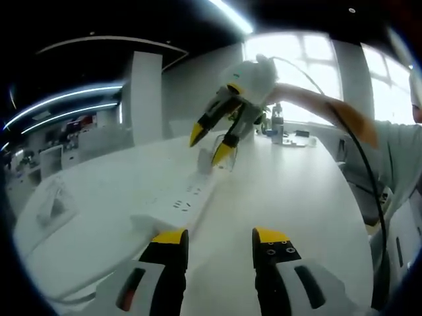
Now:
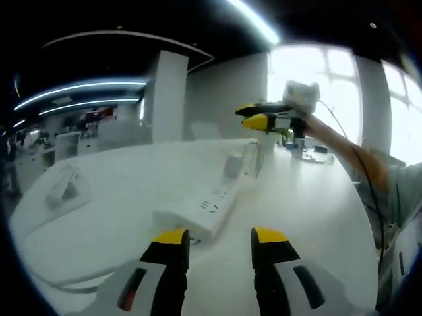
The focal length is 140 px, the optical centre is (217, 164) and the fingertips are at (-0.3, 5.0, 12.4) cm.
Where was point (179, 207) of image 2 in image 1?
[154, 208]
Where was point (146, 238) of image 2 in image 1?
[128, 243]
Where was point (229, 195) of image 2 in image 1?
[203, 191]
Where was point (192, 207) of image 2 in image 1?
[166, 207]
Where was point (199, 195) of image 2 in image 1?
[173, 194]
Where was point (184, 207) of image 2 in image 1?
[159, 209]
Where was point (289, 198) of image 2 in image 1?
[273, 186]
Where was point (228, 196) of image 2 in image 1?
[203, 192]
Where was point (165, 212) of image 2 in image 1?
[142, 216]
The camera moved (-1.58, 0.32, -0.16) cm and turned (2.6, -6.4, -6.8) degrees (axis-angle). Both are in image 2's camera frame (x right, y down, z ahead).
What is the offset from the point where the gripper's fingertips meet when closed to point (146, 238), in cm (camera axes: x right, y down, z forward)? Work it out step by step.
Match in image 1: (128, 243)
Lens distortion: too large to triangulate
Depth ≈ 15.1 cm
Right of the camera ≈ -9.6 cm
Down from the camera ≈ 10.1 cm
Offset = (right, down, depth) − fingertips = (-9.6, 10.1, 15.1) − (-0.3, 5.0, 12.4) = (-9.3, 5.1, 2.7) cm
Is that point where the fingertips would close? no
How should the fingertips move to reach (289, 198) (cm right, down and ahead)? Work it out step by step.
Match in image 1: (273, 186)
Lens distortion: too large to triangulate
Depth ≈ 27.6 cm
Right of the camera ≈ 16.3 cm
Down from the camera ≈ 7.7 cm
Offset = (right, down, depth) − fingertips = (16.3, 7.7, 27.6) − (-0.3, 5.0, 12.4) = (16.6, 2.7, 15.2) cm
Is that point where the fingertips would close? no
